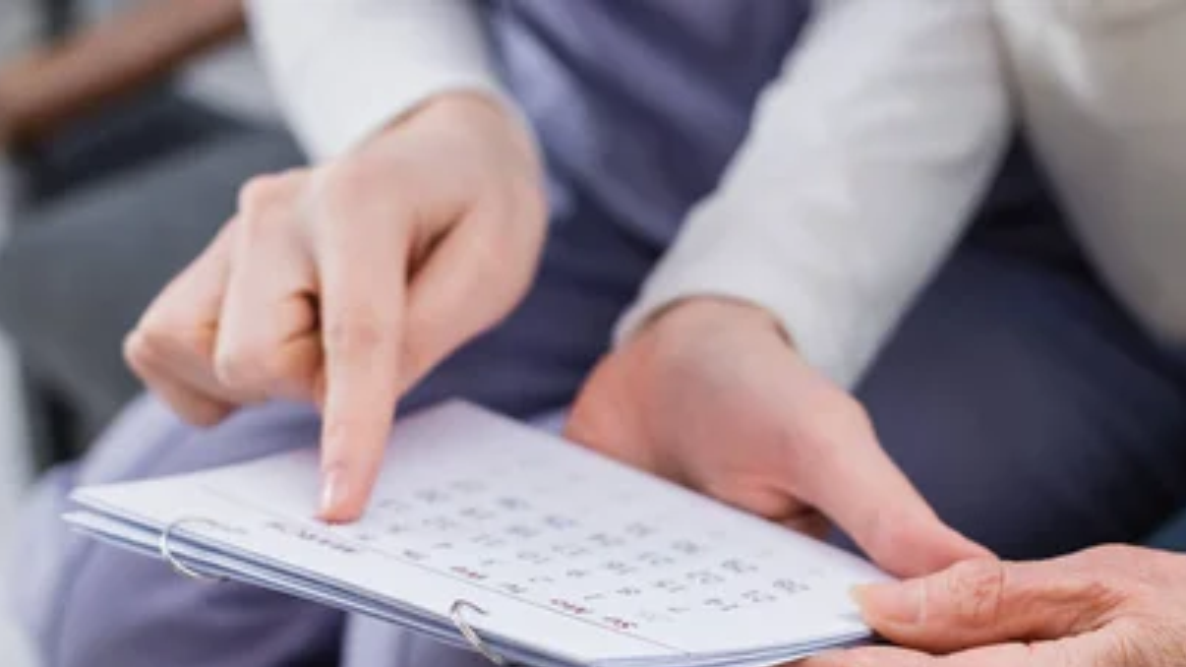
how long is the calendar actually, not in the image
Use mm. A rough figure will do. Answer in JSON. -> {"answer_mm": 195}
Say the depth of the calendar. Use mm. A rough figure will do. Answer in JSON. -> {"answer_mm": 638}
